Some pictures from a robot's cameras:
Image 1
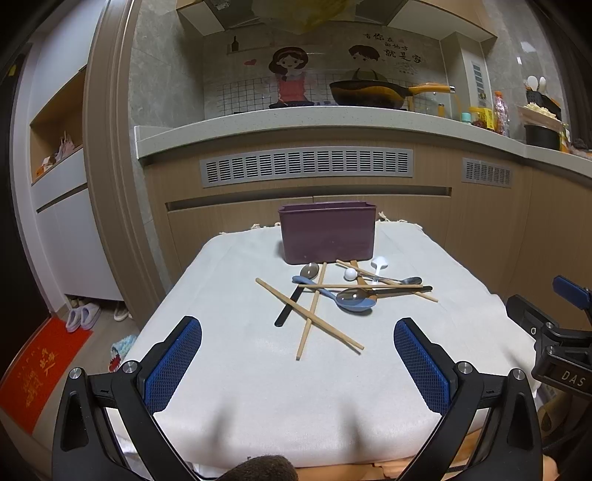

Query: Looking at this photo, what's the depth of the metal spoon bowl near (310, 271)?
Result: About 411 millimetres.
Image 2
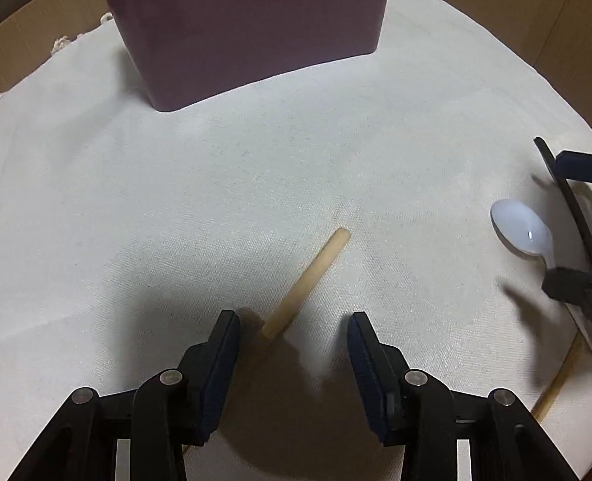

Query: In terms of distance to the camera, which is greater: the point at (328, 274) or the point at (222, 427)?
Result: Farther: the point at (328, 274)
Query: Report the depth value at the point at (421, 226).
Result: 144 millimetres or so.
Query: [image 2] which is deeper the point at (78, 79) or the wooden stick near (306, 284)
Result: It's the point at (78, 79).
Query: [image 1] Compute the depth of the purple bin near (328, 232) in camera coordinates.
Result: The purple bin near (328, 232) sits about 420 millimetres away.
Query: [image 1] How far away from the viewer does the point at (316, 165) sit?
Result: 563 millimetres from the camera.
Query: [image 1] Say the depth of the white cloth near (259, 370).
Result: 228 millimetres.
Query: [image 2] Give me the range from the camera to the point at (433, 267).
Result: Looks like 135 millimetres.
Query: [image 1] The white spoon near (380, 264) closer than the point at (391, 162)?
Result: Yes.
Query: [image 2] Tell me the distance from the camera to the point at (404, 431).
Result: Approximately 64 millimetres.
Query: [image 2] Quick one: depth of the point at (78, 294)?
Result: Roughly 126 millimetres.
